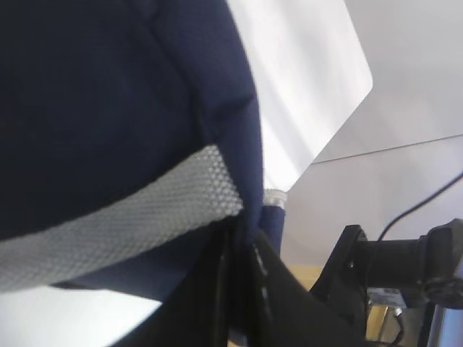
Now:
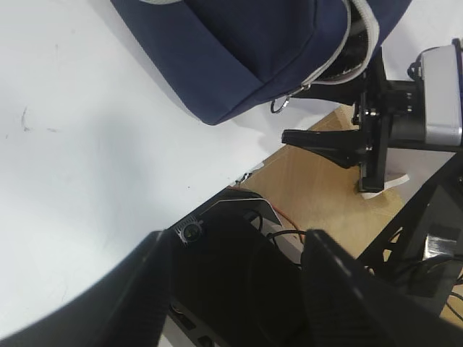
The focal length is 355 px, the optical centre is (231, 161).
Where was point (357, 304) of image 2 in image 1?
on the gripper
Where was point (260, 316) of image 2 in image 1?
out of view
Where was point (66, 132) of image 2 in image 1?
out of view
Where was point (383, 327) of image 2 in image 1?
on the gripper
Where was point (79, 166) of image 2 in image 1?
out of view
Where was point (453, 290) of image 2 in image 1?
out of view
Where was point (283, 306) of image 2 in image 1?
out of view
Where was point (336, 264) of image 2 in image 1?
on the gripper
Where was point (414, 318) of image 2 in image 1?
on the gripper
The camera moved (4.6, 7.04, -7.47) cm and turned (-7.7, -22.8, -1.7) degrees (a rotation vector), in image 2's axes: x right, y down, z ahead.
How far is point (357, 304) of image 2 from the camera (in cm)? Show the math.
In image 1: it moves with the camera, so can't triangulate
Depth ≈ 7.5 cm
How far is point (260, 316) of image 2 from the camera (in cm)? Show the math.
In image 1: out of view, so can't triangulate
Depth ≈ 64.6 cm
